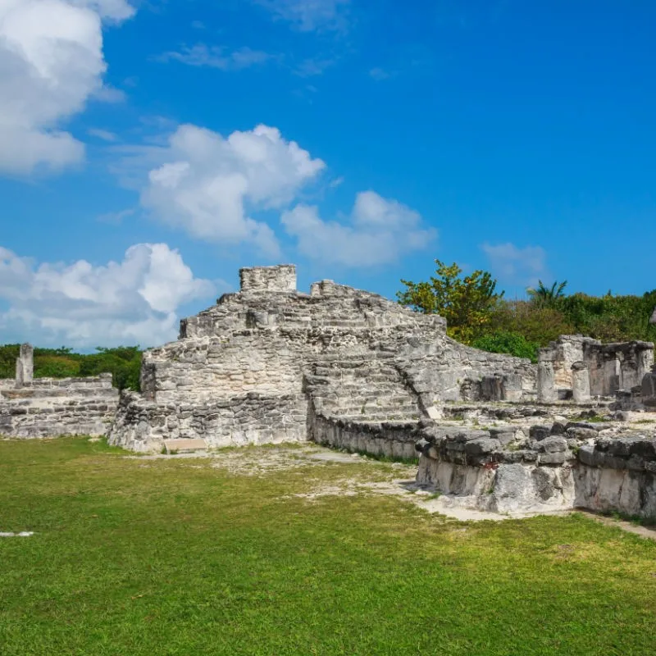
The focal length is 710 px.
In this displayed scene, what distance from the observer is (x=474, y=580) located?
15.0 feet

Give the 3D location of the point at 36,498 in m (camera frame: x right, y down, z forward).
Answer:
(-3.31, 1.93, 8.11)

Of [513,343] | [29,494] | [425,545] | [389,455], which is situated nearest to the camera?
[425,545]

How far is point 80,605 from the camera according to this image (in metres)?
4.32

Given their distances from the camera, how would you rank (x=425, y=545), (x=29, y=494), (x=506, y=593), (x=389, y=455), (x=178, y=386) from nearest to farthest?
1. (x=506, y=593)
2. (x=425, y=545)
3. (x=29, y=494)
4. (x=389, y=455)
5. (x=178, y=386)

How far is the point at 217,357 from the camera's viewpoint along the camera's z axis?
627 inches

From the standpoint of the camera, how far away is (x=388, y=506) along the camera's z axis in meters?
7.09

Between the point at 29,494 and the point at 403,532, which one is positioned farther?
the point at 29,494

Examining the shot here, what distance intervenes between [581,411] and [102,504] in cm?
741

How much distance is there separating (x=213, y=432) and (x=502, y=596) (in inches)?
399

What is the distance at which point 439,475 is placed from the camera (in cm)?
788

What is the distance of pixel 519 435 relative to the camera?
7.70m

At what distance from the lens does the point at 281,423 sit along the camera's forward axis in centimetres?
1459

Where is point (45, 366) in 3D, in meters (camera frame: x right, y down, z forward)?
(-15.97, 2.16, 40.38)

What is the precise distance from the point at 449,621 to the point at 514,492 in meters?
2.87

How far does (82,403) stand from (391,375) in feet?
26.0

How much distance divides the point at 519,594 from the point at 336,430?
9.09 meters

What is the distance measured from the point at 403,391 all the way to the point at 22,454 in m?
7.66

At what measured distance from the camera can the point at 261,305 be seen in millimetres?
17828

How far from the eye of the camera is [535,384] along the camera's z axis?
1956cm

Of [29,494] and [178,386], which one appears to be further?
[178,386]

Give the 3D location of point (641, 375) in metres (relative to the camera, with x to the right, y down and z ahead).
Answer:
(7.96, 1.20, 18.12)
